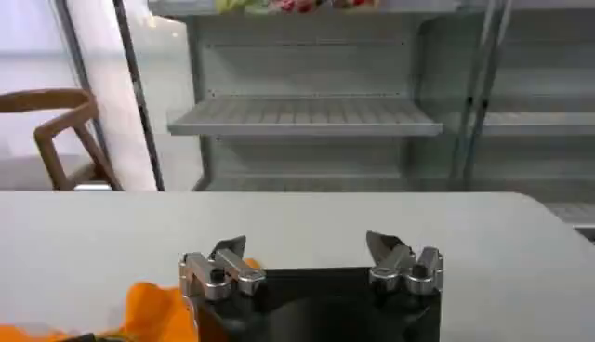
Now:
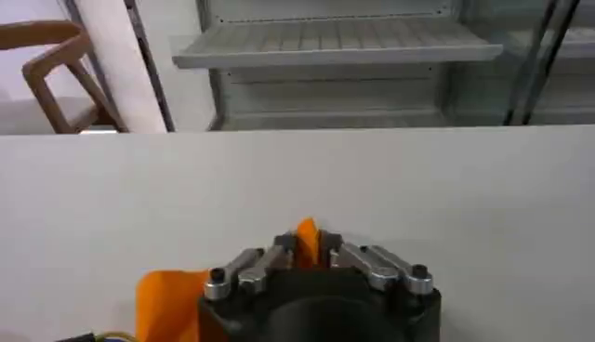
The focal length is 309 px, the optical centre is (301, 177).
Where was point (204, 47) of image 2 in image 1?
[196, 118]
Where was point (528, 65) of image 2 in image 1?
[461, 141]
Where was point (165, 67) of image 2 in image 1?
[160, 132]
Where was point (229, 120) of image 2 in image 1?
[215, 179]
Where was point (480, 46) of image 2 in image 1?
[425, 124]
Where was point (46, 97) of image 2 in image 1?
[51, 155]
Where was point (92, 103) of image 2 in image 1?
[91, 161]
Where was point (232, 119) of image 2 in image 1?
[219, 178]
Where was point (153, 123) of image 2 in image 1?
[145, 180]
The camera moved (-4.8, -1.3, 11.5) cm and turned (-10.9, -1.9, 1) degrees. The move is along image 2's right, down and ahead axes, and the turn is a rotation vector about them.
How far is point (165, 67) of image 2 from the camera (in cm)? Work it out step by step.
Match in image 1: (160, 132)
Lens distortion: small
With the camera's turn undone = (160, 132) rotated by (10.9, 1.9, -1) degrees = (165, 73)
Parallax in y = 73 - 67 = 6 px, too small to triangulate
Depth ≈ 87.5 cm
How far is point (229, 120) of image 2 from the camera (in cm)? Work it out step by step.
Match in image 1: (215, 179)
Lens distortion: small
With the camera's turn undone = (215, 179) rotated by (10.9, 1.9, -1) degrees = (224, 121)
Parallax in x = 224 - 229 = -5 px, too small to triangulate
Depth ≈ 132.7 cm
